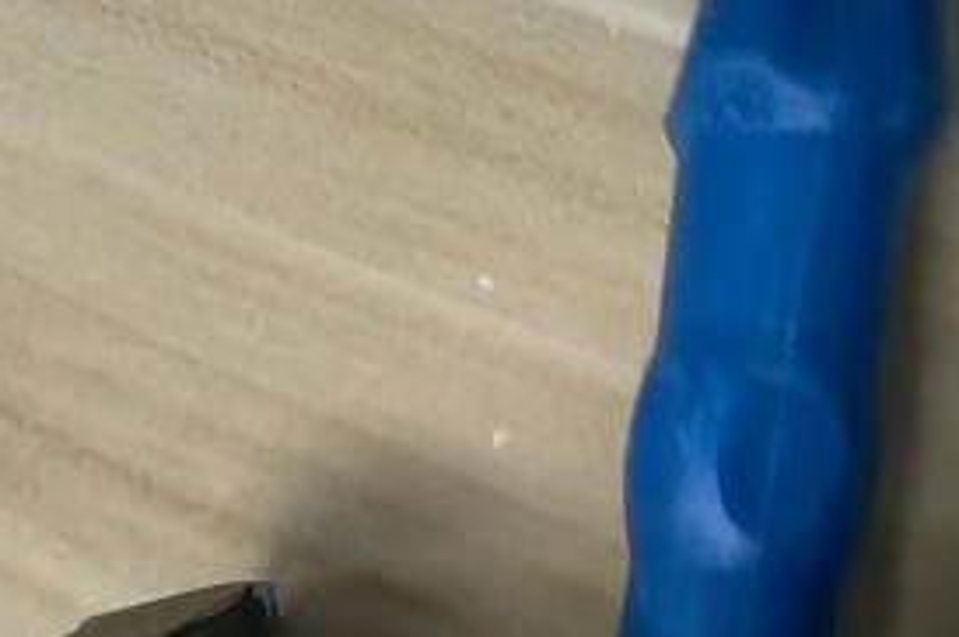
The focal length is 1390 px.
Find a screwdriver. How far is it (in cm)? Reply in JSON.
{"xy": [810, 92], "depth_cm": 9.6}
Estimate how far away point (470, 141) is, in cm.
11.5
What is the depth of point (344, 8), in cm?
11.8
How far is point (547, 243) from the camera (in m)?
0.11
